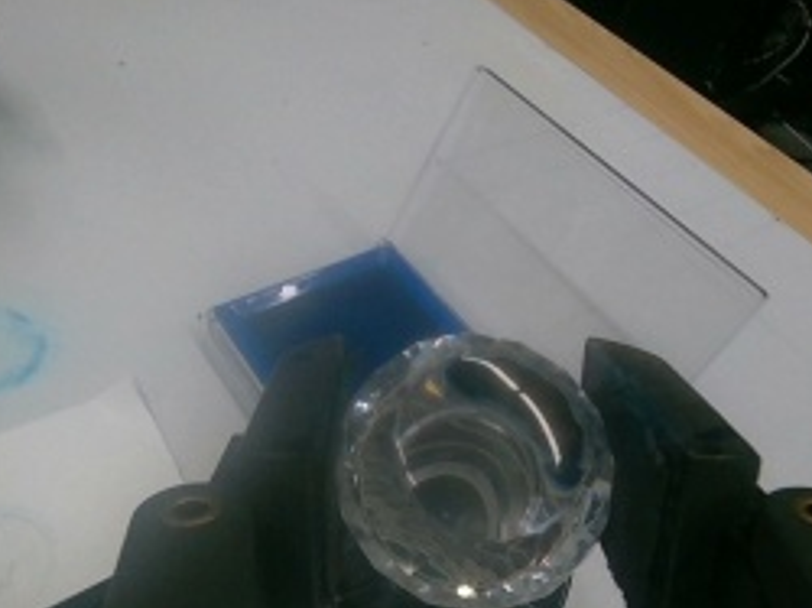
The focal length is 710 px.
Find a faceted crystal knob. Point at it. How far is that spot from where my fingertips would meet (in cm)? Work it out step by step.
Where the fingertips would meet: pixel (463, 418), depth ~ 11.2 cm
Faceted crystal knob: pixel (472, 466), depth ~ 9.0 cm
Forward = object depth - fingertip depth = 9.0 - 11.2 = -2.2 cm
Right of the fingertips ~ -0.1 cm
Down from the fingertips ~ 0.5 cm
Straight-line distance = sqrt(forward**2 + right**2 + down**2) = sqrt((-2.2)**2 + (-0.1)**2 + 0.5**2) = 2.3 cm
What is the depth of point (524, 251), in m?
0.268
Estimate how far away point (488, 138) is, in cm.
26.9
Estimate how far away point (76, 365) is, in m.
0.267
